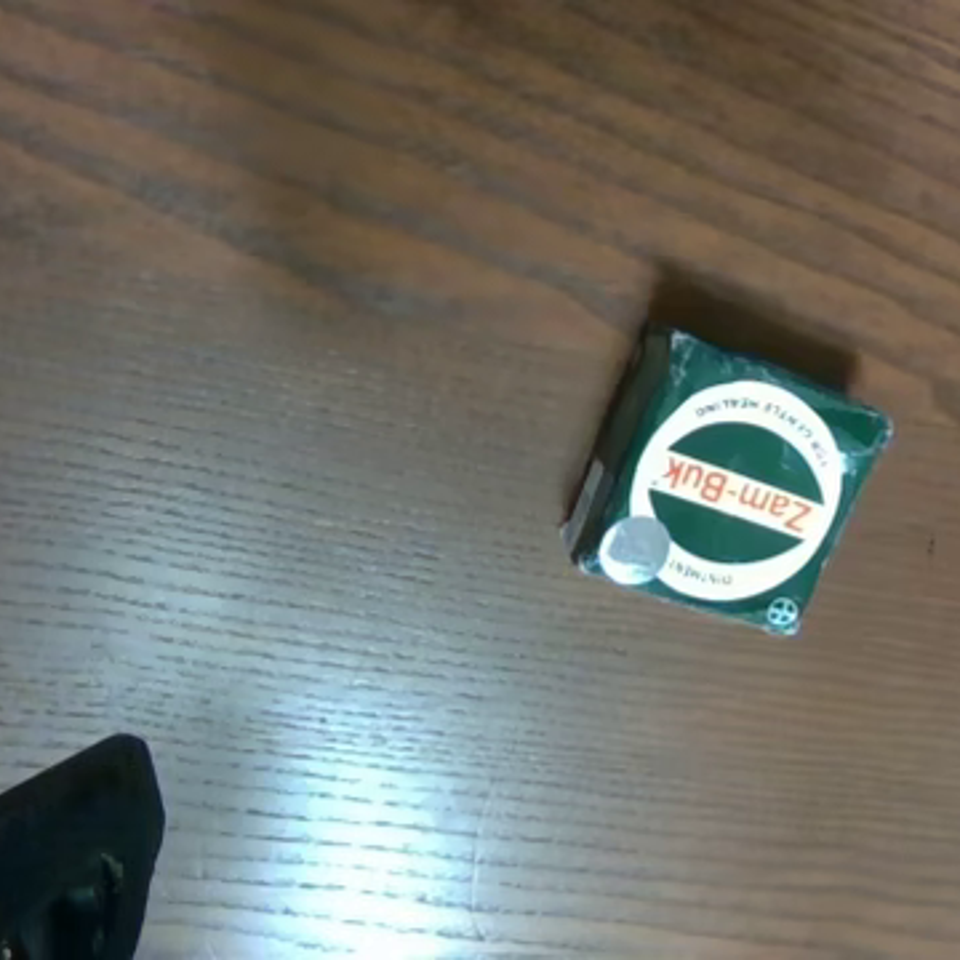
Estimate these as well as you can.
Would you say the green pack is left or right of the gripper?
Answer:
Easy: right.
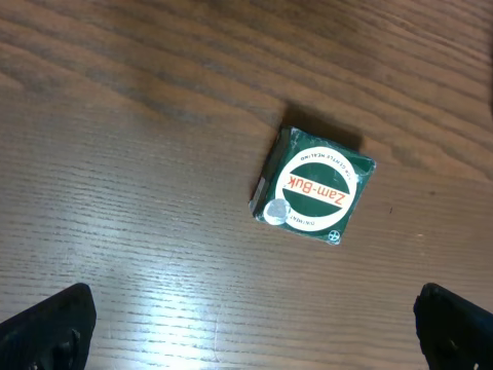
Would you say the green pack is left or right of the gripper?
Answer:
Easy: right.
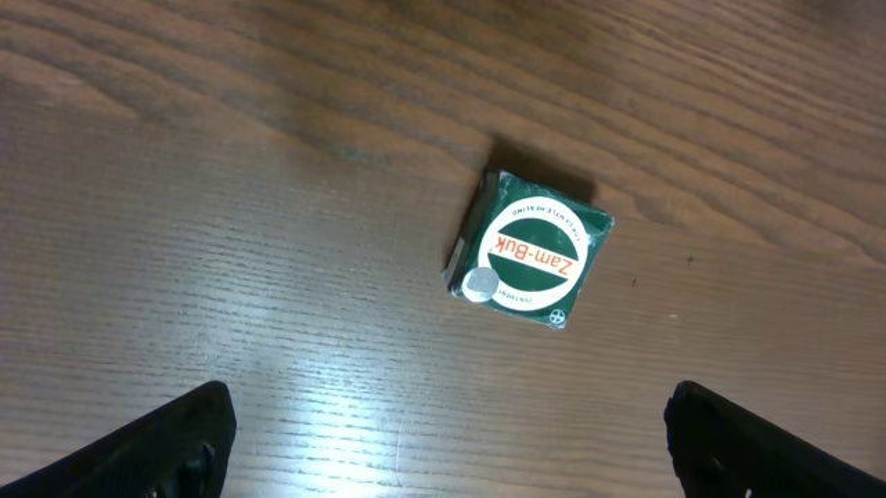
Would you say the green pack is left or right of the gripper?
Answer:
Easy: right.
